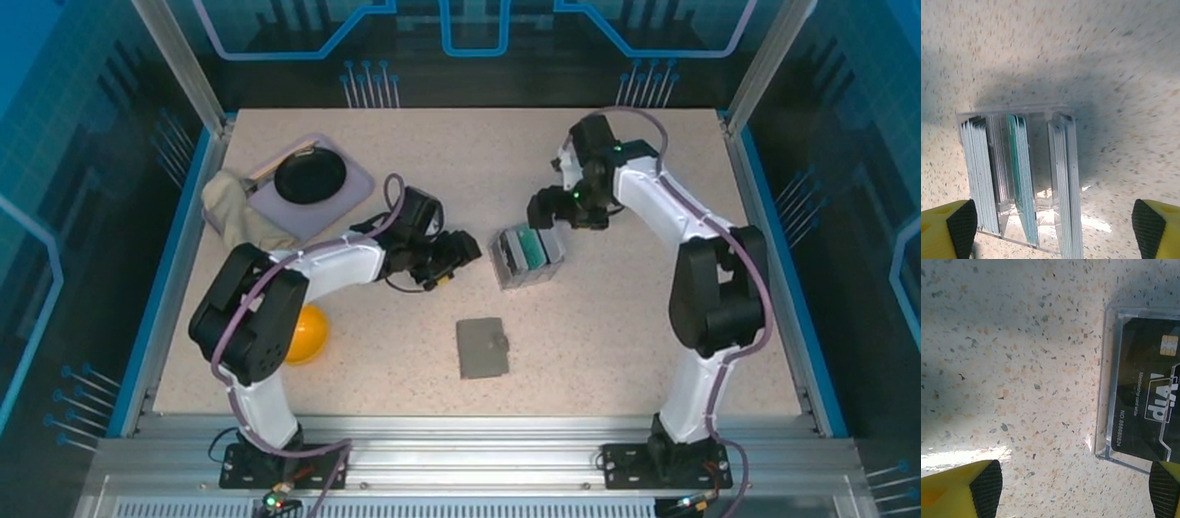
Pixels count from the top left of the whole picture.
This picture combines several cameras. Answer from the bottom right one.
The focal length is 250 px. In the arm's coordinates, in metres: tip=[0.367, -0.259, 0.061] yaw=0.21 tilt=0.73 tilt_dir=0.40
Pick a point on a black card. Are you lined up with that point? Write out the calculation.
Black card: at (1166, 395)
Spot straight below the gripper: (1015, 425)
Error right in the picture ≈ 0.079 m
Error up in the picture ≈ 0.007 m
Picture right, in the arm's axes = (cos(yaw), sin(yaw)) = (cos(0.21), sin(0.21)) = (0.978, 0.208)
Picture up, in the arm's axes = (-sin(yaw), cos(yaw)) = (-0.208, 0.978)
Move = error right · picture right + error up · picture up = 0.079 · (0.978, 0.208) + 0.007 · (-0.208, 0.978) = (0.076, 0.023) m
Goal = tip + move = (0.367, -0.259) + (0.076, 0.023) = (0.443, -0.236) m
Length of the move = √(0.076² + 0.023²) = 0.079 m
Lined up (within 0.02 m)? 0.079 ≥ 0.02, so no
